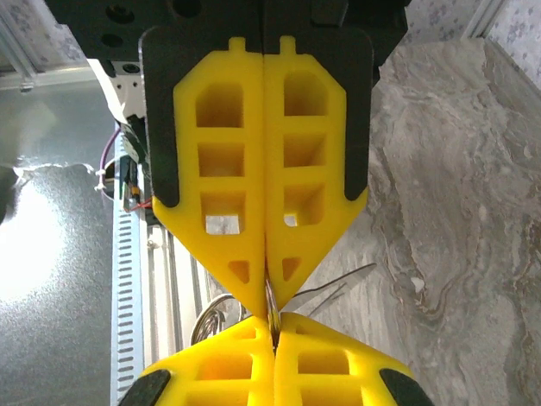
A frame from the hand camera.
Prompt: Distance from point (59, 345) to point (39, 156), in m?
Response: Roughly 0.324 m.

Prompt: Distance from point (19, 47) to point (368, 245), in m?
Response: Roughly 0.732 m.

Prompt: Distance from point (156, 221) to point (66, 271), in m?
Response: Roughly 0.140 m.

